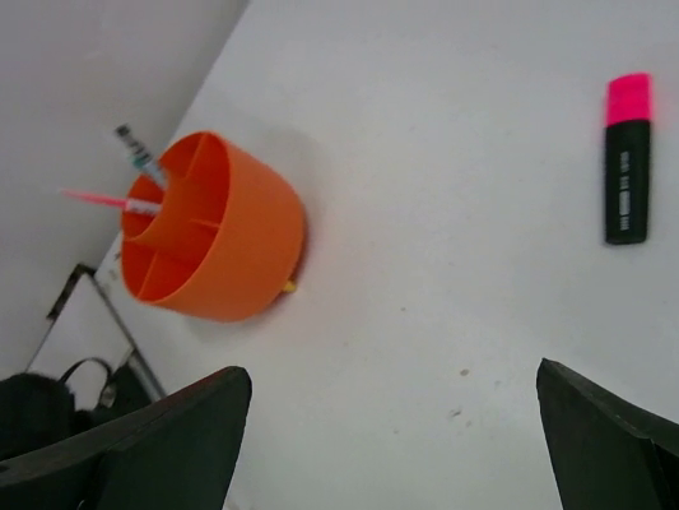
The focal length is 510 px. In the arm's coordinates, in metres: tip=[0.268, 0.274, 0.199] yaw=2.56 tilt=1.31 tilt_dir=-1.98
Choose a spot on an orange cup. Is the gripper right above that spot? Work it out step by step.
Orange cup: pixel (217, 255)
Going straight down, the gripper lands at: (567, 439)
Error right in the image ≈ -0.205 m
Error up in the image ≈ 0.135 m
Image right, in the arm's axes = (cos(yaw), sin(yaw)) = (cos(2.56), sin(2.56)) = (-0.836, 0.549)
Image up, in the arm's axes = (-sin(yaw), cos(yaw)) = (-0.549, -0.836)
Move = error right * image right + error up * image up = -0.205 * (-0.836, 0.549) + 0.135 * (-0.549, -0.836) = (0.097, -0.225) m
Goal = tip + move = (0.268, 0.274) + (0.097, -0.225) = (0.365, 0.049) m
Length of the move = sqrt(0.097^2 + (-0.225)^2) = 0.245 m
Lined up (within 0.02 m)? 0.245 >= 0.02, so no
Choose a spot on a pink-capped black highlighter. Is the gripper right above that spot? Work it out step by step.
Pink-capped black highlighter: pixel (627, 101)
Going straight down, the gripper lands at: (567, 439)
Error right in the image ≈ 0.070 m
Error up in the image ≈ 0.187 m
Image right, in the arm's axes = (cos(yaw), sin(yaw)) = (cos(2.56), sin(2.56)) = (-0.836, 0.549)
Image up, in the arm's axes = (-sin(yaw), cos(yaw)) = (-0.549, -0.836)
Move = error right * image right + error up * image up = 0.070 * (-0.836, 0.549) + 0.187 * (-0.549, -0.836) = (-0.161, -0.118) m
Goal = tip + move = (0.268, 0.274) + (-0.161, -0.118) = (0.107, 0.156) m
Length of the move = sqrt((-0.161)^2 + (-0.118)^2) = 0.200 m
Lined up (within 0.02 m)? 0.200 >= 0.02, so no
